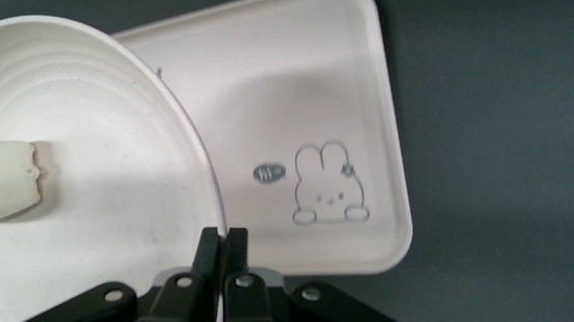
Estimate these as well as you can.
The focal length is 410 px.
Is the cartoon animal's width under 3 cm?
nope
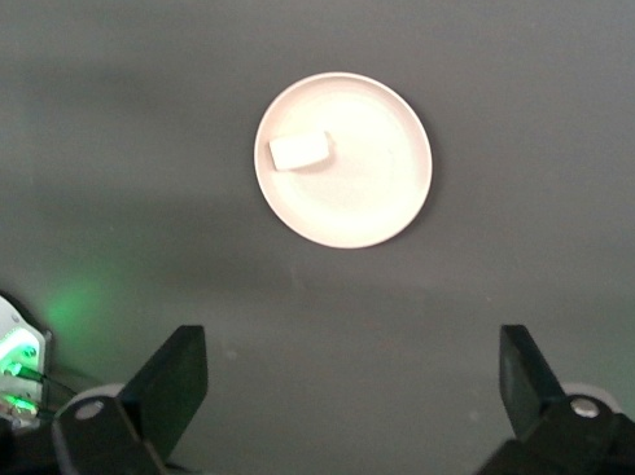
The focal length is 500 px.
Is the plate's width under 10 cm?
nope
